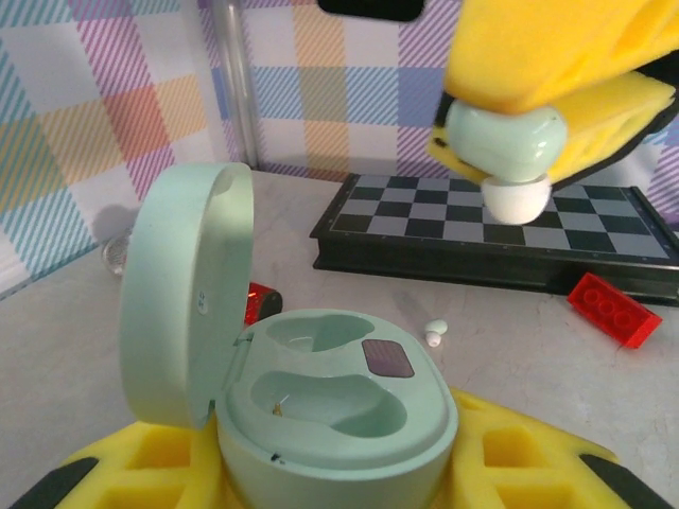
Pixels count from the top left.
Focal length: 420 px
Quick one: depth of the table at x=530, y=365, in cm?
33.0 centimetres.
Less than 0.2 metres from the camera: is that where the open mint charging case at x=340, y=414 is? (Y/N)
Y.
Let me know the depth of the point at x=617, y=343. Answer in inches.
13.5 inches.
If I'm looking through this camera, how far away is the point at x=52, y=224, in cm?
51.4 centimetres.
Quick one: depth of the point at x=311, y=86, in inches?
27.4 inches.
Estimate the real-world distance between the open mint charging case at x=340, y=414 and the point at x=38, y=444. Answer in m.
0.334 metres.
